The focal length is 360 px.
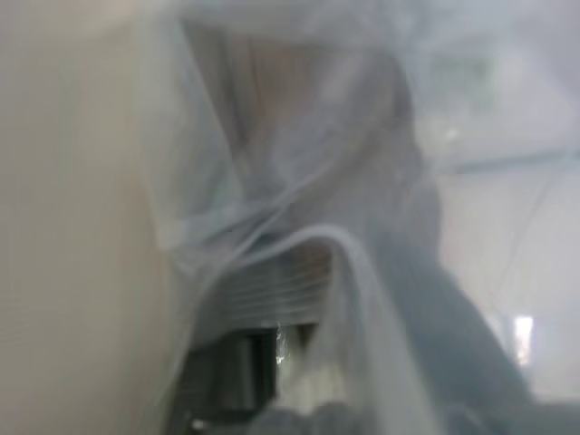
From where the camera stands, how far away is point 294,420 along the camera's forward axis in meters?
0.086

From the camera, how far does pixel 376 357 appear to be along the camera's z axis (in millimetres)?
111

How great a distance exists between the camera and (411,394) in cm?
10.3

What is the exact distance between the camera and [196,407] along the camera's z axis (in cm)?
7.7

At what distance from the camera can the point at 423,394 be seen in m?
0.104

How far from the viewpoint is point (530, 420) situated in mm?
110

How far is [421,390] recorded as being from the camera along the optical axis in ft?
0.343

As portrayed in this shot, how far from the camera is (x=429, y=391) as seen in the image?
0.343ft

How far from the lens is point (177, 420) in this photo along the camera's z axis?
74 mm
